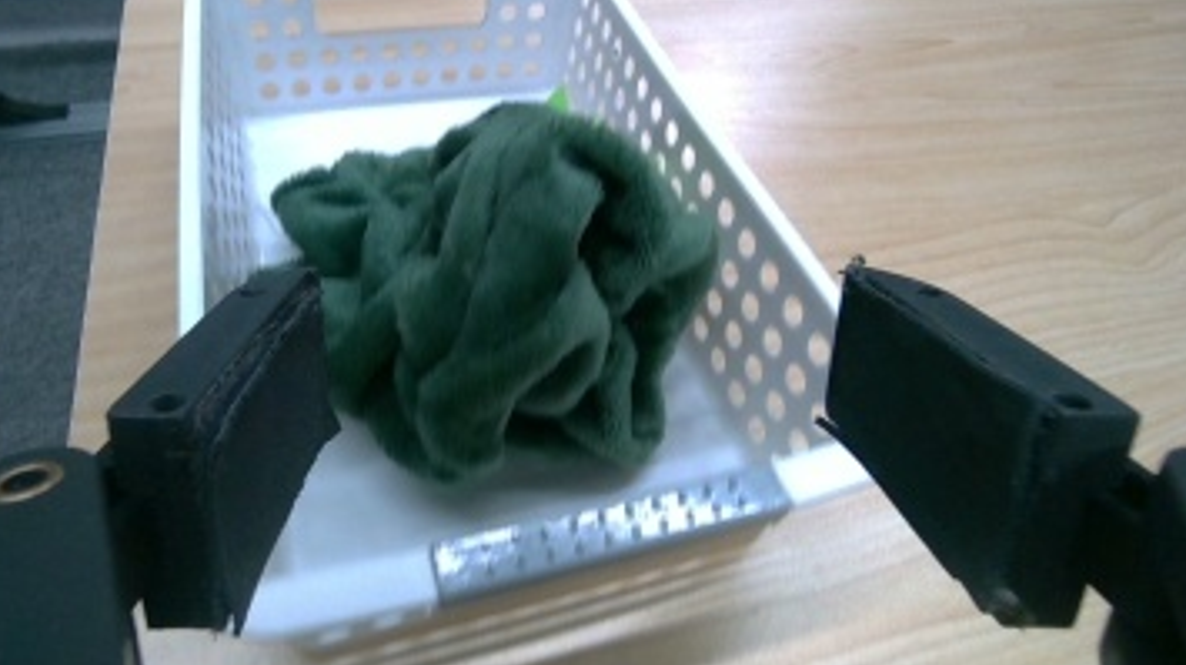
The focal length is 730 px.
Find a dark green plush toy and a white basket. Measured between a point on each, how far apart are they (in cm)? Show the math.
Dark green plush toy: pixel (512, 255), depth ≈ 17.4 cm
White basket: pixel (526, 533), depth ≈ 14.9 cm
Gap in the image plane ≈ 5.8 cm
Depth gap = 17.4 − 14.9 = 2.5 cm
Distance = √(gap in the image plane² + depth gap²) = √(5.8² + 2.5²) = 6.3 cm
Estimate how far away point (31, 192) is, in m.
1.117
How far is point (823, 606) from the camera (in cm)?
21.6
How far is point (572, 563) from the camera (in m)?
0.147
